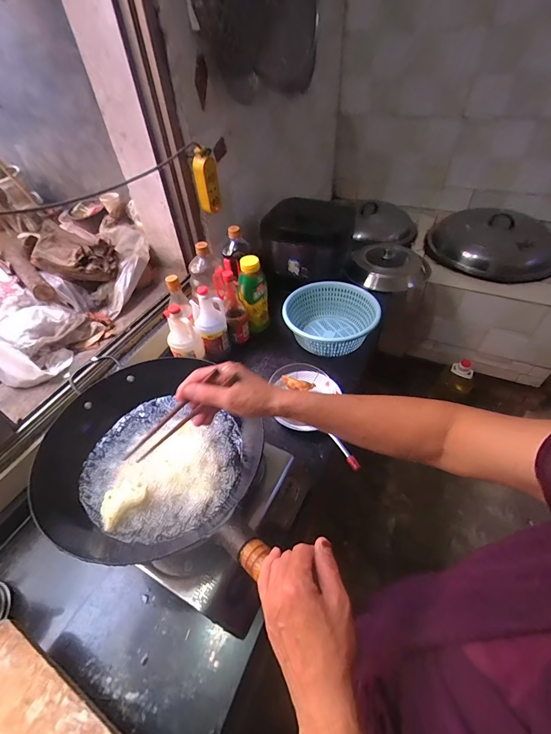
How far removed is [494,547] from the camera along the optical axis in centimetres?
27.5

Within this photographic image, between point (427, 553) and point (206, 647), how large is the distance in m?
1.073

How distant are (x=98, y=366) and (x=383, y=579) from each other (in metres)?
1.248

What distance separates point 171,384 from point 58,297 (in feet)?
1.680

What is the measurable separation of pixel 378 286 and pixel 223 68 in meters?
0.757

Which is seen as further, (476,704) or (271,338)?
(271,338)

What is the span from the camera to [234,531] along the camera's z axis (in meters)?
0.413

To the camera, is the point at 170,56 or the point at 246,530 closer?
the point at 246,530

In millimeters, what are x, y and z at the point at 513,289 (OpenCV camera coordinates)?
(915, -298, 1277)

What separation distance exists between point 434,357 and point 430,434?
1.299 meters

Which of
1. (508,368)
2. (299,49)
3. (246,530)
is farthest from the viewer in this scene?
(508,368)

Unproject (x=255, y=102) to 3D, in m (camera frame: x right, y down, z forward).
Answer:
(-0.057, -0.755, 0.945)

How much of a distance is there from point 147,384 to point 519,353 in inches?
57.90

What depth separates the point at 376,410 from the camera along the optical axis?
0.417 m

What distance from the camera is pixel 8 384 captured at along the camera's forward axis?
821 mm

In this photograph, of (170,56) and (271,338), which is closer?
(170,56)

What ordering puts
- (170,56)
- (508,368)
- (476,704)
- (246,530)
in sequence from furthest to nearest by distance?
(508,368), (170,56), (246,530), (476,704)

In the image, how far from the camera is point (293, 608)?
0.945 feet

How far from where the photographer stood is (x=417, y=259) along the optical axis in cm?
124.9

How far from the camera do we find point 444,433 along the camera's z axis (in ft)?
1.257

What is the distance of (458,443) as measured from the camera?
370 mm

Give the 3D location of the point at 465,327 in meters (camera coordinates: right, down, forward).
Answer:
(0.804, -0.167, 1.403)

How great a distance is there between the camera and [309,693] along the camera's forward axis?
10.32 inches
